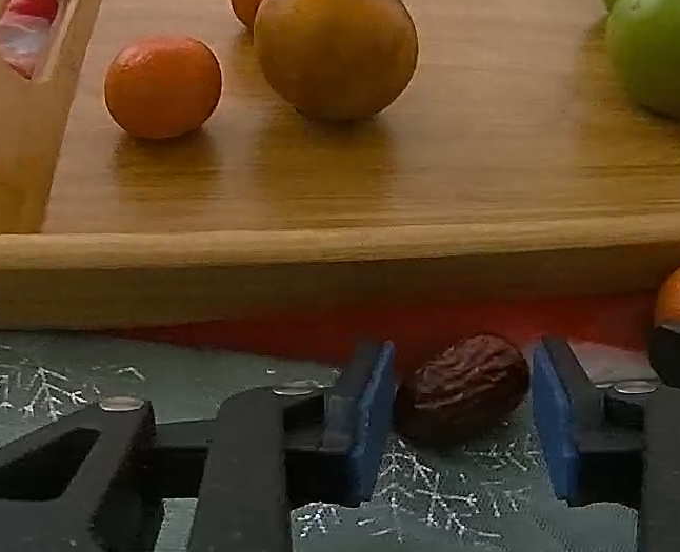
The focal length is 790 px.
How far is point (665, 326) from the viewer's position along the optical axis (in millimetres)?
172

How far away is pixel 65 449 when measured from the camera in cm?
9.3

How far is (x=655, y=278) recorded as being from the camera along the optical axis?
0.195 metres

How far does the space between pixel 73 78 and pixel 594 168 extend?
0.175 metres

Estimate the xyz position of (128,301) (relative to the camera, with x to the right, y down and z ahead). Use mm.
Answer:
(-48, 7, 174)

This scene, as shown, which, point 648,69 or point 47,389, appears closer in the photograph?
point 47,389

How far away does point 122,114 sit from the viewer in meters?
0.215

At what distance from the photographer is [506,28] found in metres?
0.309

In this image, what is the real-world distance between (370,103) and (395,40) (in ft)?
0.068

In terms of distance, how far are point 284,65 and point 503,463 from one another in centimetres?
12.6

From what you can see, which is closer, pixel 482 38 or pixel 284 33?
pixel 284 33

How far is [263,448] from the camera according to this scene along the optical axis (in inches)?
3.62

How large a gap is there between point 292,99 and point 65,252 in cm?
9.1

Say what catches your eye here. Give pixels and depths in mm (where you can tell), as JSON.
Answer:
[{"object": "wooden tray", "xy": [433, 225]}, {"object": "dried date", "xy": [464, 390], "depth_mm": 162}]

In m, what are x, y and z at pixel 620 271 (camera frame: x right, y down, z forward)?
(0.071, 0.000, 0.192)

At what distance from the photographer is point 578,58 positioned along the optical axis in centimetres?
29.6

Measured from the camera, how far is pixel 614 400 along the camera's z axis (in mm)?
103
